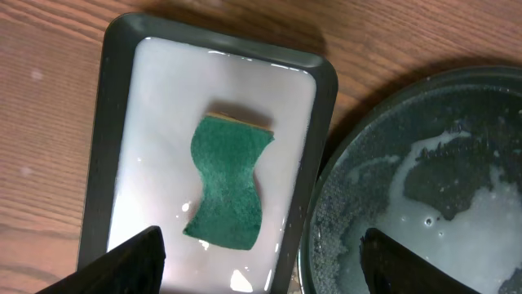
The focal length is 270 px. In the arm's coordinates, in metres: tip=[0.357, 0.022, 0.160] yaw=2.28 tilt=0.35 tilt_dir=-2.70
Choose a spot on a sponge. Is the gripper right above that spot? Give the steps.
Sponge: pixel (229, 144)
Going straight down, the gripper lands at: (246, 166)
Error right in the picture ~ -0.015 m
Error up in the picture ~ 0.019 m
Picture right, in the arm's axes = (cos(yaw), sin(yaw)) = (cos(2.28), sin(2.28)) = (-0.651, 0.759)
Picture up, in the arm's axes = (-sin(yaw), cos(yaw)) = (-0.759, -0.651)
Move = error right * picture right + error up * picture up = -0.015 * (-0.651, 0.759) + 0.019 * (-0.759, -0.651) = (-0.005, -0.024) m
New position = tip + move = (0.357, 0.022) + (-0.005, -0.024) = (0.352, -0.002) m
Distance to move = sqrt((-0.005)**2 + (-0.024)**2) = 0.025 m
Lined up (within 0.02 m)? 0.025 >= 0.02, so no
